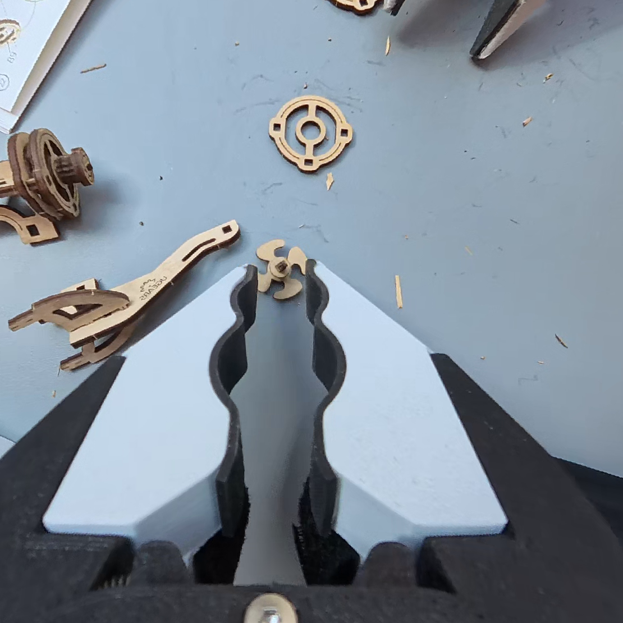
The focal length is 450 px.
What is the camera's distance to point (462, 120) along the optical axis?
18.5cm

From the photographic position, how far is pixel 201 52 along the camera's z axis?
6.95 inches

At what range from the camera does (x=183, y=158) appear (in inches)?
6.76

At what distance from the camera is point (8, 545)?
5.9cm

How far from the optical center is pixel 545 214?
0.603 ft

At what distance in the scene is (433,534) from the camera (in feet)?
0.21

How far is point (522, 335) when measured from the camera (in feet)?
0.58

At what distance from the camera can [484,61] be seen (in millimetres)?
188

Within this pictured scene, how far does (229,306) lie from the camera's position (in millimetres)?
110
